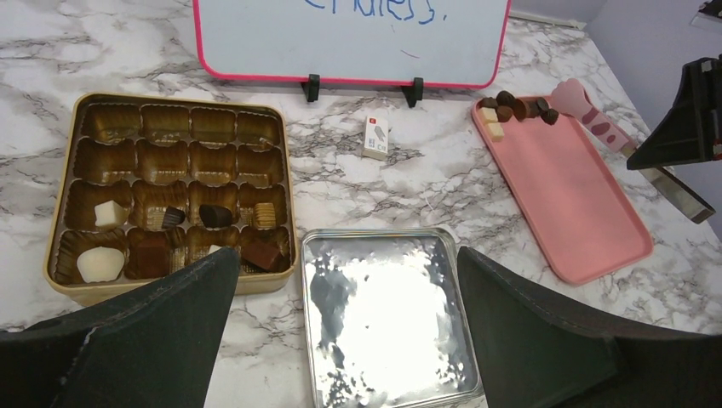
The distance between the camera and point (409, 180) comes out to 475 mm.
The distance between the lens and point (272, 39) is 425 mm.
The depth of point (552, 51) is 748 mm.
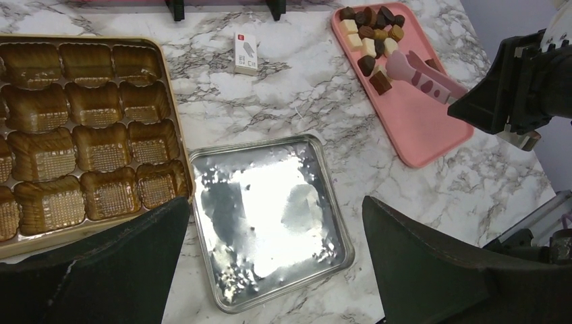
The distance between the camera and point (399, 161) comes out to 479 mm.
The distance between the lens and point (98, 274) is 77 mm.
The depth of point (34, 229) is 248 mm.
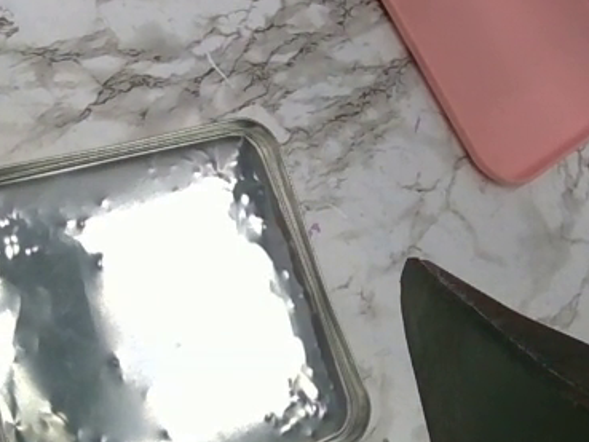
The distance between the camera and point (173, 64) comes out to 385 mm.
The distance between the lens and point (292, 431) is 365 mm.
The depth of point (484, 265) is 462 mm.
